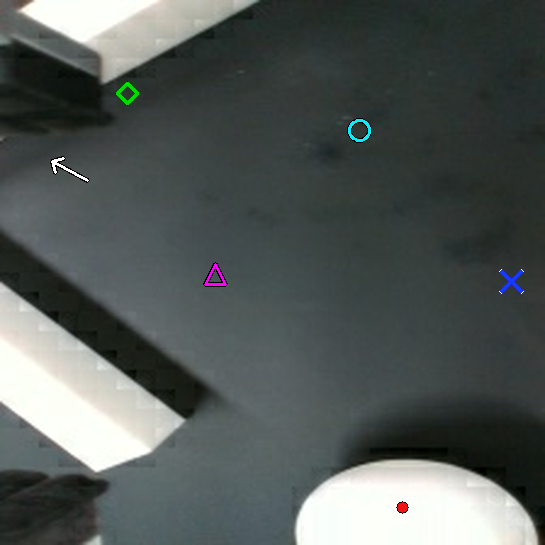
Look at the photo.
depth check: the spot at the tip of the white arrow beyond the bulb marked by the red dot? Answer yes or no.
Yes.

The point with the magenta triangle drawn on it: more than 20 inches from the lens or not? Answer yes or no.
No.

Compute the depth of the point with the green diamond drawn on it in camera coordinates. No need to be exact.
~8 inches.

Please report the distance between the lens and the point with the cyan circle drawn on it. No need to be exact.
~7 inches.

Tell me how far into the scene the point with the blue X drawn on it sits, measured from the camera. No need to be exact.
~7 inches.

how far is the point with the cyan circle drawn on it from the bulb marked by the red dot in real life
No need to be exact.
~7 inches.

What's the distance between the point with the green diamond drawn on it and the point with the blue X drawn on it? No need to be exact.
~6 inches.

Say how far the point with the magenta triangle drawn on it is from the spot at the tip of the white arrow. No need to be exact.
~3 inches.

